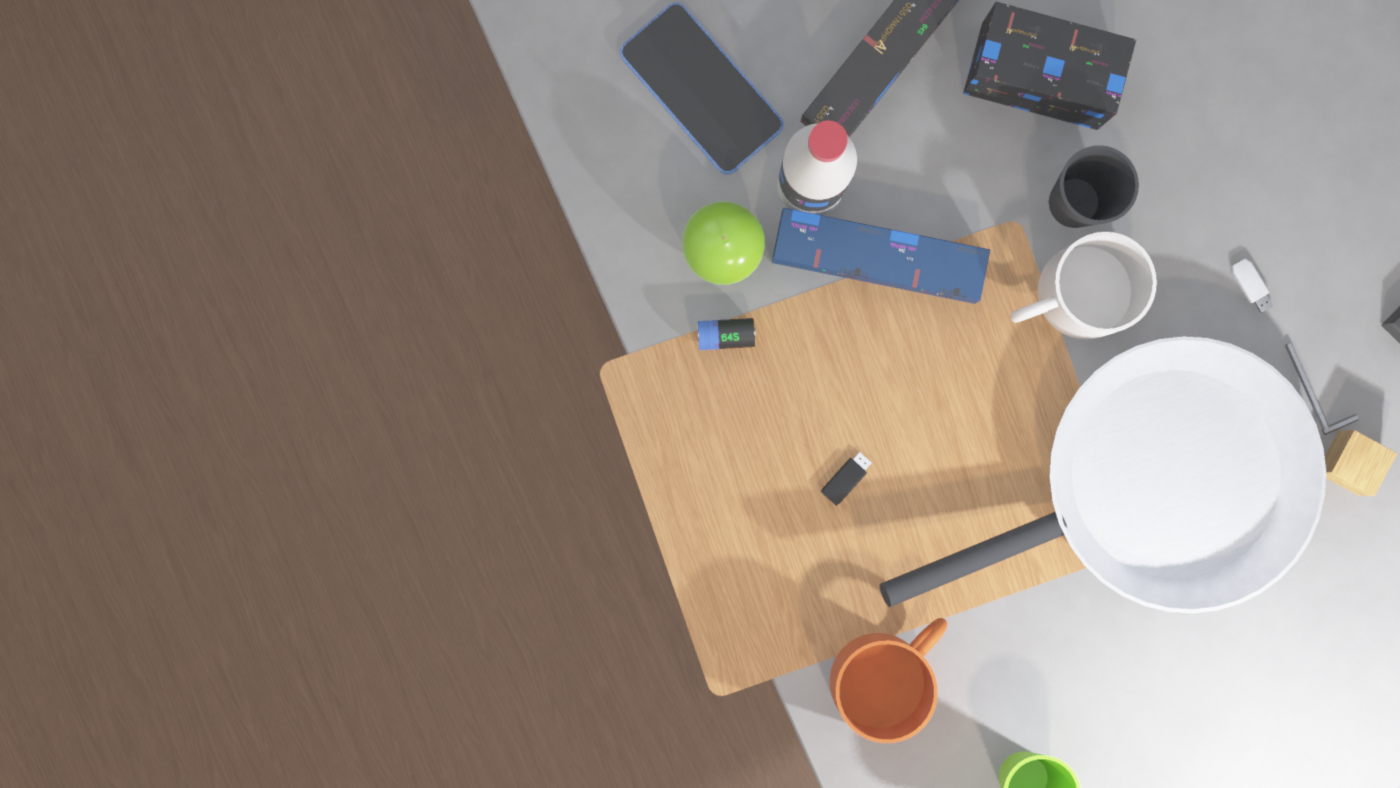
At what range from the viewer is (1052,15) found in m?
1.711

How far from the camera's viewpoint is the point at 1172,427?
1.692m

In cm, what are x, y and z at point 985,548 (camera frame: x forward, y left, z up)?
(163.6, -24.6, -13.3)

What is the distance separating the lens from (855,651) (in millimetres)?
1612

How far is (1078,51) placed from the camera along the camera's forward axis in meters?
1.628

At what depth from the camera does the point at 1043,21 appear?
5.346ft

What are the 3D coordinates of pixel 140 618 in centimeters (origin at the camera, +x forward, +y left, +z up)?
(248.1, 73.1, -29.3)

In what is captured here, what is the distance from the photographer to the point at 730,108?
1699mm

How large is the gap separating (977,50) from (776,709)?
108.2 centimetres

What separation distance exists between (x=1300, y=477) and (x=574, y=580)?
108.1 cm

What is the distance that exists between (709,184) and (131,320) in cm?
109.8

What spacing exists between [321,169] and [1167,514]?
50.78 inches

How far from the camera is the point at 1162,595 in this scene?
166.1cm

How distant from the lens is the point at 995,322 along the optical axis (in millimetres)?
1700

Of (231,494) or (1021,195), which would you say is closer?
(1021,195)

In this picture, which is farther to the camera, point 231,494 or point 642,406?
point 231,494
